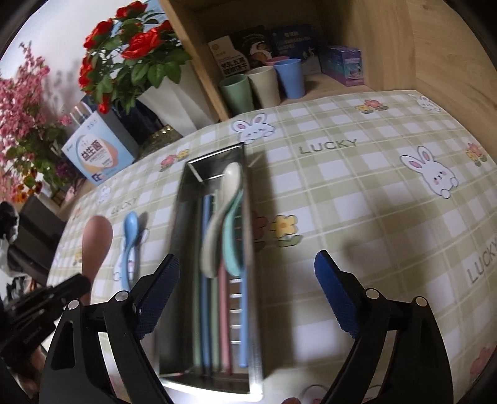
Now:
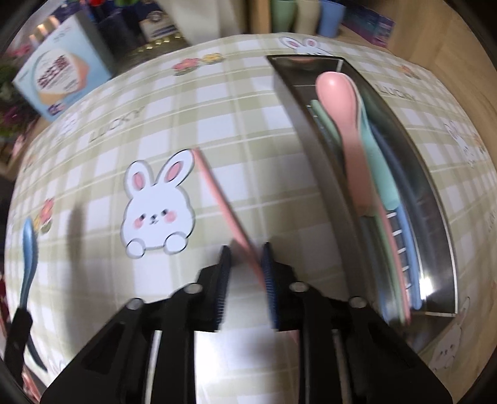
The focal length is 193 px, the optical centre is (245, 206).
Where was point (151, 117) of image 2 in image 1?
[139, 204]
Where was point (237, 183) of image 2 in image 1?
[158, 250]
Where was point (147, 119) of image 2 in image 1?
[137, 205]
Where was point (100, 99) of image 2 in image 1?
[122, 182]
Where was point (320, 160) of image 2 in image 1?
[177, 240]
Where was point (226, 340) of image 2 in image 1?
hidden
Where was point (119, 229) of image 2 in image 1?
[113, 266]
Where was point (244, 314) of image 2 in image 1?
hidden
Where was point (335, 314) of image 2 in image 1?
on the gripper
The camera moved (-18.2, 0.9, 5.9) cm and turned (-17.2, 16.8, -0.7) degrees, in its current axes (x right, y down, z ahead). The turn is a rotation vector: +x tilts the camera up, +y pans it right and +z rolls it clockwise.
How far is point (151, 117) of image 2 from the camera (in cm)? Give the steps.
In image 1: (139, 204)
Lens distortion: too large to triangulate
Estimated depth ≈ 18.6 cm
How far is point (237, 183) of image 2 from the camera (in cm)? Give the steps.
In image 1: (158, 250)
Lens distortion: too large to triangulate
Estimated depth ≈ 14.7 cm
